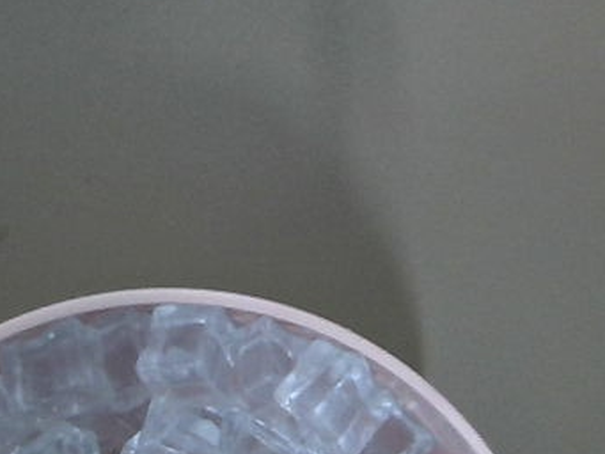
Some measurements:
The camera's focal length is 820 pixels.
At what distance from the camera does the spot at pixel (180, 195) appear (inches)? A rough figure will do. Answer in JSON. Answer: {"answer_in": 11}
Depth to the spot at pixel (208, 137), please. [inches] A rough figure will do. Answer in JSON. Answer: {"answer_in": 11}
Determine whether the spot at pixel (545, 321) is located at a distance greater than 20 inches from the camera. Answer in JSON. Answer: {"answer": false}
Find the depth of the spot at pixel (243, 23). [inches] A rough figure will do. Answer in JSON. Answer: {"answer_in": 11}
Can you tell how far the spot at pixel (378, 29) is from the camera (inches)? A rough figure will do. Answer in JSON. Answer: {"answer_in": 12}
